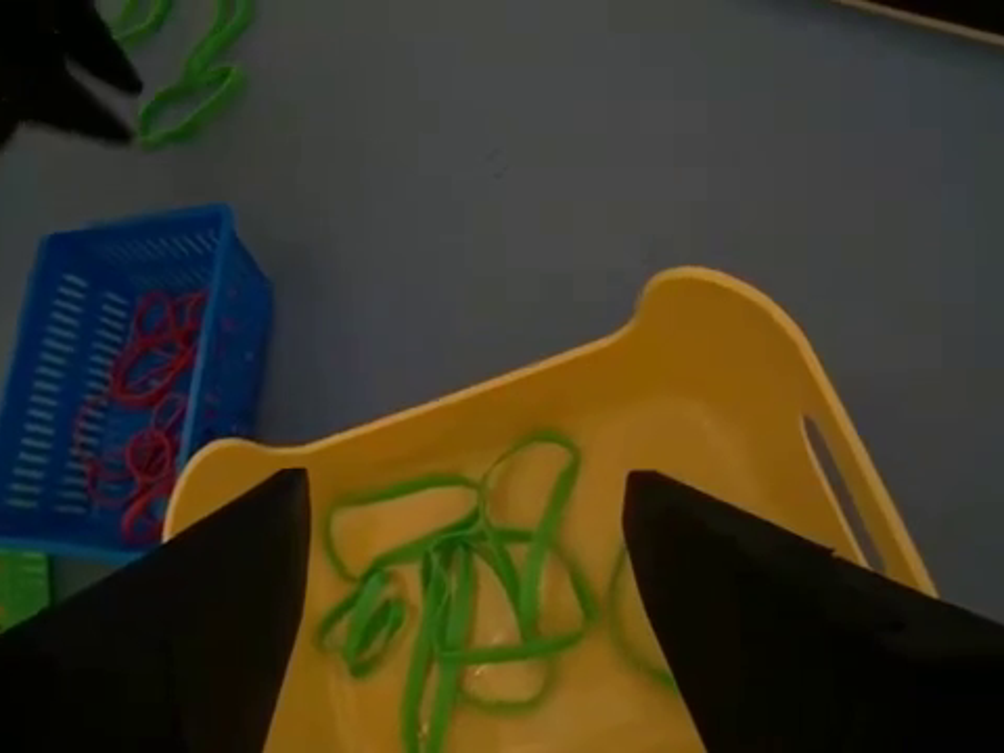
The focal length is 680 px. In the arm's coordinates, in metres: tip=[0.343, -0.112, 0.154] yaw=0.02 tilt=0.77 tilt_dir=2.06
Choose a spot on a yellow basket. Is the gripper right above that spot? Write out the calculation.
Yellow basket: pixel (691, 398)
Spot straight below the gripper: (616, 553)
Offset right in the picture: about 0.032 m
Offset up in the picture: about 0.054 m
Picture right, in the arm's axes = (cos(yaw), sin(yaw)) = (cos(0.02), sin(0.02)) = (1.000, 0.020)
Picture up, in the arm's axes = (-sin(yaw), cos(yaw)) = (-0.020, 1.000)
Move = offset right * picture right + offset up * picture up = 0.032 * (1.000, 0.020) + 0.054 * (-0.020, 1.000) = (0.031, 0.055) m
Goal = tip + move = (0.343, -0.112) + (0.031, 0.055) = (0.374, -0.057) m
Distance to move = sqrt(0.031^2 + 0.055^2) = 0.063 m
Lined up (within 0.02 m)? 0.063 >= 0.02, so no
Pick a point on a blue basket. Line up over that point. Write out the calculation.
Blue basket: pixel (176, 252)
Spot straight below the gripper: (616, 553)
Offset right in the picture: about -0.187 m
Offset up in the picture: about 0.142 m
Picture right, in the arm's axes = (cos(yaw), sin(yaw)) = (cos(0.02), sin(0.02)) = (1.000, 0.020)
Picture up, in the arm's axes = (-sin(yaw), cos(yaw)) = (-0.020, 1.000)
Move = offset right * picture right + offset up * picture up = -0.187 * (1.000, 0.020) + 0.142 * (-0.020, 1.000) = (-0.190, 0.138) m
Goal = tip + move = (0.343, -0.112) + (-0.190, 0.138) = (0.153, 0.026) m
Distance to move = sqrt((-0.190)^2 + 0.138^2) = 0.235 m
Already lined up (within 0.02 m)? 0.235 >= 0.02, so no
